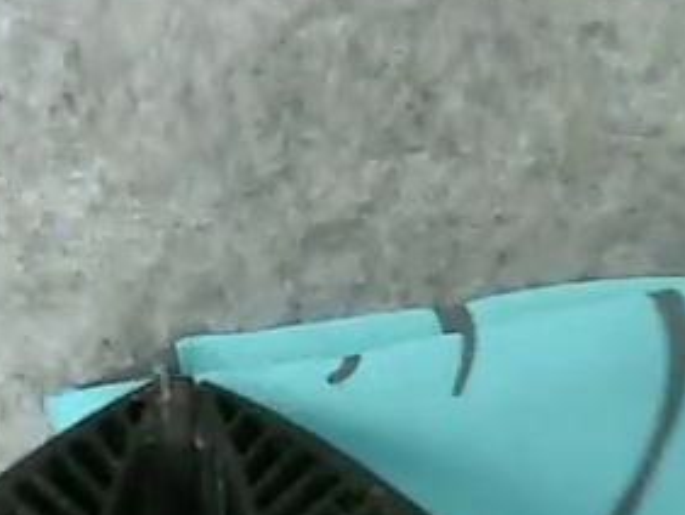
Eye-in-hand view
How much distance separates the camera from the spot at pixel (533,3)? 0.14 metres
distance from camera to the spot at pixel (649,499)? 0.13 metres
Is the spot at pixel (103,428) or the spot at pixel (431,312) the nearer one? the spot at pixel (103,428)
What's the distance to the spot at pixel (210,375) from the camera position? 0.13 metres
